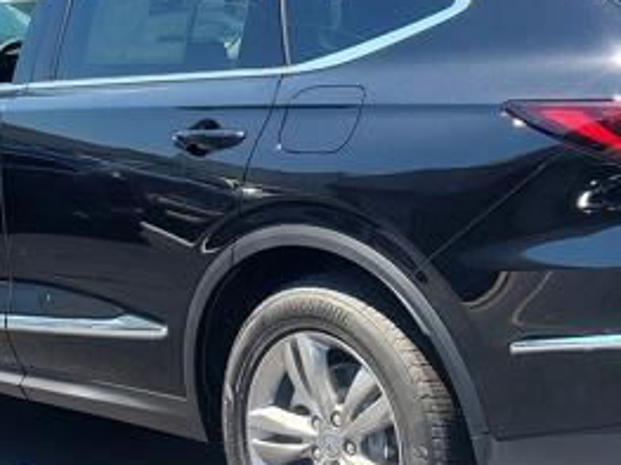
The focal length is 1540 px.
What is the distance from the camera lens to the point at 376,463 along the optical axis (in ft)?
12.7

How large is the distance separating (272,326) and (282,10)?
2.83 feet

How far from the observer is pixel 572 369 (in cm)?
343

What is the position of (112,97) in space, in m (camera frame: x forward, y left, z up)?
(4.50, 0.58, 0.39)

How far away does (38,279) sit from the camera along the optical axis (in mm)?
4720

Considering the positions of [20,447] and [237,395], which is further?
[20,447]

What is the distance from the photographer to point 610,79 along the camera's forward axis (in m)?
3.37

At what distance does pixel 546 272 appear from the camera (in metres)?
3.41

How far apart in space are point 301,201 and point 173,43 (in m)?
0.84

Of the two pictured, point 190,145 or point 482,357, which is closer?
point 482,357

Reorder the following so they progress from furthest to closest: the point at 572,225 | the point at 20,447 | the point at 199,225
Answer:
1. the point at 20,447
2. the point at 199,225
3. the point at 572,225

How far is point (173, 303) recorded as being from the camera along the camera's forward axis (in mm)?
4260

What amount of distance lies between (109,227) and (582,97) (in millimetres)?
1584

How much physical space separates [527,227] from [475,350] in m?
0.32

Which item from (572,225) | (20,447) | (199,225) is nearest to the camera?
(572,225)

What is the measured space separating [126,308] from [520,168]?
1443mm

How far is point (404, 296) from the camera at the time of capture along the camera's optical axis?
12.0 feet

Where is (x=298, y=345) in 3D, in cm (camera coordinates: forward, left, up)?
(398, 3, -29)

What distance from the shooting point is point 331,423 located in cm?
395

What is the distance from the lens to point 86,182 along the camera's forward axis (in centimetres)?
448

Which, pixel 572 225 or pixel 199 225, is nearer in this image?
pixel 572 225

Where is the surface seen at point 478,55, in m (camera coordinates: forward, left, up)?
(3.63, -0.40, 0.42)

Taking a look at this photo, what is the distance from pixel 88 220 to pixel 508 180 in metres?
1.50
